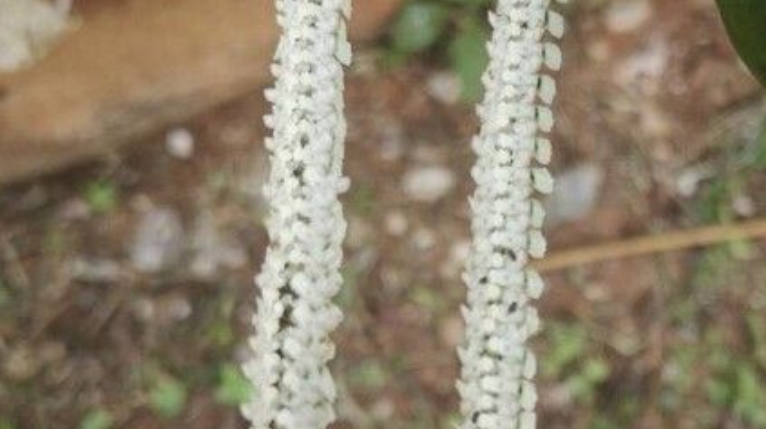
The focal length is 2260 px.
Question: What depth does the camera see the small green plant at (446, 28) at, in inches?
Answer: 41.4 in

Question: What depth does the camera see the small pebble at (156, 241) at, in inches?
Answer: 40.0 in

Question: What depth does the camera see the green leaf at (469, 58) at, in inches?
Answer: 40.5 in

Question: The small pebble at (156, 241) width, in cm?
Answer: 2.4 cm

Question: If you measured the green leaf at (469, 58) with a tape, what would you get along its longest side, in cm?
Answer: 3.8 cm

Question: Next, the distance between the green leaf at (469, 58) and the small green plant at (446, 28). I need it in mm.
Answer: 30 mm

